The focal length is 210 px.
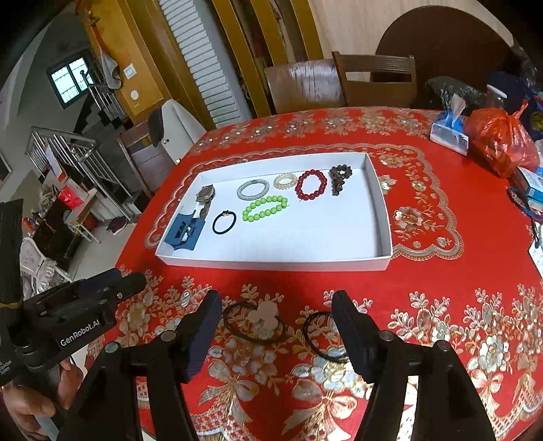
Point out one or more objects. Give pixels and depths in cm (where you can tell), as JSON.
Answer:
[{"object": "white tray", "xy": [272, 263], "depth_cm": 24.5}, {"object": "red worktop", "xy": [441, 282], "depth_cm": 19.2}, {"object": "flower-trimmed tie", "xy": [255, 319]}, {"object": "plain black tie", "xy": [322, 336]}]

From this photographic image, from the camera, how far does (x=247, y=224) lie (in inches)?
12.83

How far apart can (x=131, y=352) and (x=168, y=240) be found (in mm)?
284

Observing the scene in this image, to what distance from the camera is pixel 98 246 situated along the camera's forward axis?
6.408 ft

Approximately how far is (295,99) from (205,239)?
0.908m

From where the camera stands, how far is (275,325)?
221 millimetres

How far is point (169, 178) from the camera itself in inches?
20.72

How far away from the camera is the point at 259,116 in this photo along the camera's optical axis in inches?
40.97

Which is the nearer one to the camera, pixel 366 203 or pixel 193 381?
pixel 193 381

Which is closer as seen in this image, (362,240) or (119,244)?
(362,240)

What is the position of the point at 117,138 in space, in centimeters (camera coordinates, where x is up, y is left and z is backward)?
(55.4, 84.3, -79.9)

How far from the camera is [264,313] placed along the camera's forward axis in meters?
0.230

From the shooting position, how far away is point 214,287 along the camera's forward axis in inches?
10.90

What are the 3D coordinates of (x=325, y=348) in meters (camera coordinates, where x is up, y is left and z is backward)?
(-0.113, -0.054, -0.196)

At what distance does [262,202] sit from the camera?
0.340 m

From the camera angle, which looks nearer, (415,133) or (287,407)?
(287,407)

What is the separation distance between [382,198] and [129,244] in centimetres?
50.5

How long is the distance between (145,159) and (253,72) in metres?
0.727
